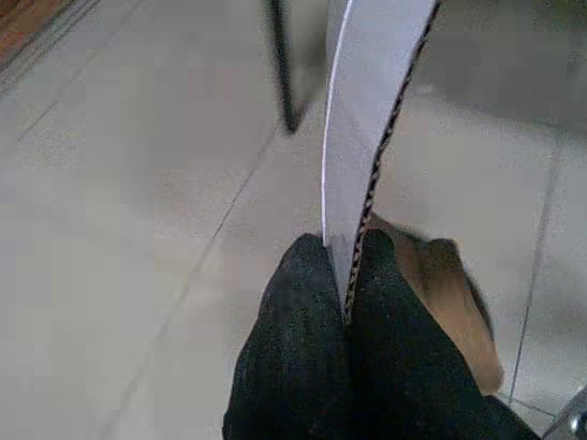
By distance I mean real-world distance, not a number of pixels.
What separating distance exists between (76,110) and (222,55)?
0.34 meters

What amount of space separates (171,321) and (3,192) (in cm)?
45.2

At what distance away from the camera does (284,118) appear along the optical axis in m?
0.86

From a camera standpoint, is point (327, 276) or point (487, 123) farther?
point (487, 123)

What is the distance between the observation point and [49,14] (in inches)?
41.84

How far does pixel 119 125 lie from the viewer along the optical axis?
35.48 inches

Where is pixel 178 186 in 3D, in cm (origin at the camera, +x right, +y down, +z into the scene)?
(-22.3, -6.4, 83.8)

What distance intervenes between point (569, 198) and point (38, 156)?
1.04m

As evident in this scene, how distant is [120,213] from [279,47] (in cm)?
42.4

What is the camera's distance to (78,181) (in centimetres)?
85.3

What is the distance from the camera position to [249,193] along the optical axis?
82.6 centimetres

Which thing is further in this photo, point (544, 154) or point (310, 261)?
point (544, 154)

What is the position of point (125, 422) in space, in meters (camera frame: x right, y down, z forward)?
(-0.256, 0.308, 0.650)

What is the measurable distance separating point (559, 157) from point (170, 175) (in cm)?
75.8

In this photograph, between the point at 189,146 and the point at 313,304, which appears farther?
the point at 189,146

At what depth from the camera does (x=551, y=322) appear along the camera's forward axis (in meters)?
0.67

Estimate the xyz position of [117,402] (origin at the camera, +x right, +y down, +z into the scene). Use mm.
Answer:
(-273, 284, 665)

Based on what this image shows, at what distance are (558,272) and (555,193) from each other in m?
0.17

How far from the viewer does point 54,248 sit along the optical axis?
2.644 feet

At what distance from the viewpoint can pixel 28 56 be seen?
100.6 cm

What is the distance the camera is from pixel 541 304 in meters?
0.68
